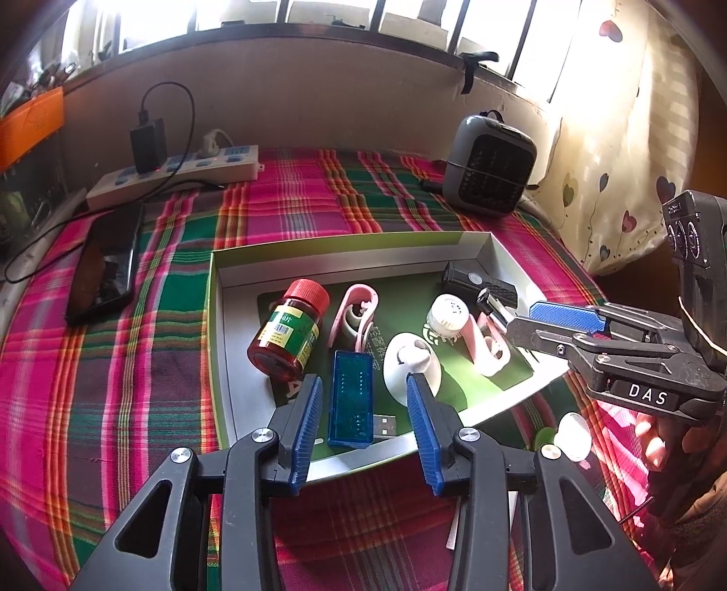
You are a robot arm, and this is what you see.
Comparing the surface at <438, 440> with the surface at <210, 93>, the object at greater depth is the surface at <210, 93>.
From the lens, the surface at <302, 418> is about 89 mm away.
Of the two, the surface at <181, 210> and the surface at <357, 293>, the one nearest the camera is the surface at <357, 293>.
